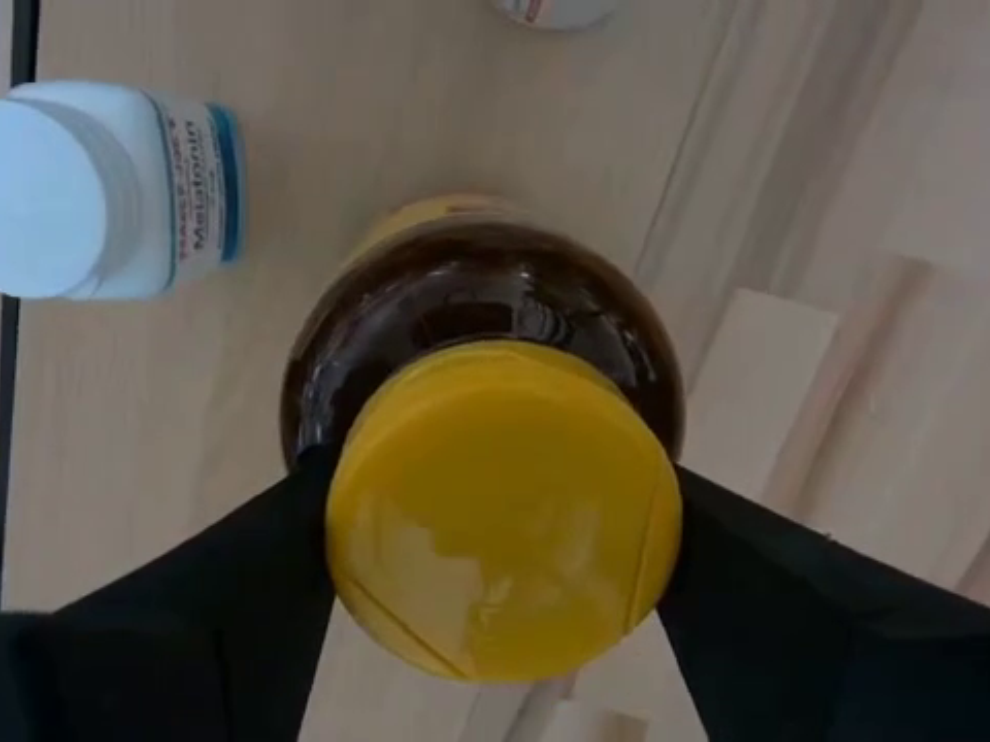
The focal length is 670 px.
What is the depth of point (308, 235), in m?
0.212
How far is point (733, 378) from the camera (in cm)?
26.1
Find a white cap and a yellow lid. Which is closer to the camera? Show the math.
White cap: at (19, 196), depth ≈ 13.0 cm
Yellow lid: at (506, 506), depth ≈ 8.0 cm
Depths: 8.0 < 13.0
Answer: yellow lid
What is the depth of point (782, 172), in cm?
23.6
